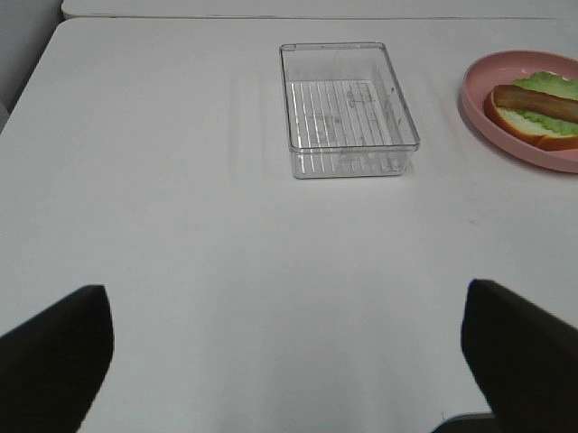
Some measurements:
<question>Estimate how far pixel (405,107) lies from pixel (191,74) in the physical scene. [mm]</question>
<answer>284</answer>
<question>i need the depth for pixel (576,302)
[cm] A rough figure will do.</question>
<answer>39</answer>
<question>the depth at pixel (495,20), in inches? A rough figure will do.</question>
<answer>28</answer>
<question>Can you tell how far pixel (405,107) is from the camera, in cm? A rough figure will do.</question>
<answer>49</answer>
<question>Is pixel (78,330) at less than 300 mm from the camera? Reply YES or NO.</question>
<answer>YES</answer>
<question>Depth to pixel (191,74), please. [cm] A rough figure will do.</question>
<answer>59</answer>
